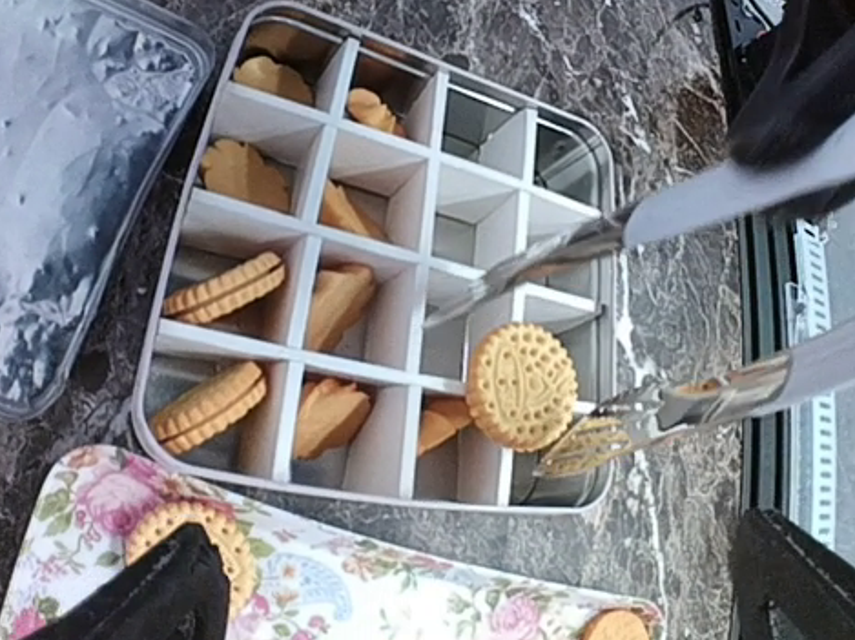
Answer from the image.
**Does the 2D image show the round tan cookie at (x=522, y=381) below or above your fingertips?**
Above

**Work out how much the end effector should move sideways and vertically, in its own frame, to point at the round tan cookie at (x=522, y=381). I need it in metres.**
Right: 0.017 meters; down: 0.055 meters

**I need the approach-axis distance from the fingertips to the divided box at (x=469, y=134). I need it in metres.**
About 0.234 meters

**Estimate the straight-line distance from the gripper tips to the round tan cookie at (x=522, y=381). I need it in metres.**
About 0.134 meters

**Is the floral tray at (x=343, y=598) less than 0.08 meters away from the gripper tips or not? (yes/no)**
No

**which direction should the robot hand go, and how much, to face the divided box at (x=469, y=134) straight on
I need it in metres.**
Left: 0.003 meters; up: 0.006 meters

